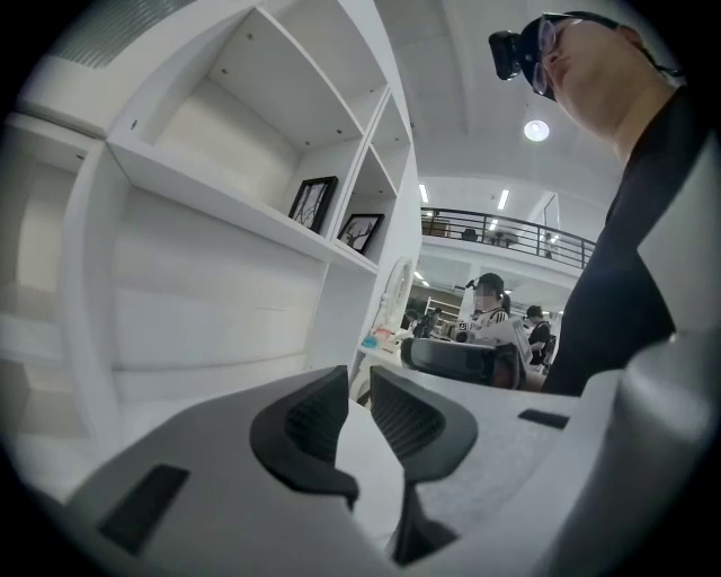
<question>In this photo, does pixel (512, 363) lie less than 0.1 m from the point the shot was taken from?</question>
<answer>no</answer>
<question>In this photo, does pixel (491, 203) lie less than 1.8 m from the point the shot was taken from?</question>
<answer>no</answer>
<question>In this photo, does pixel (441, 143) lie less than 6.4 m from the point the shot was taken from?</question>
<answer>yes</answer>
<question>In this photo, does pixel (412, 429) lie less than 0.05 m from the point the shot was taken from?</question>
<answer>no</answer>
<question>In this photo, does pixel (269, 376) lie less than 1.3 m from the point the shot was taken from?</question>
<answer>yes</answer>
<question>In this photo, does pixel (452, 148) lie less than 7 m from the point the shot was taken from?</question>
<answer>yes</answer>
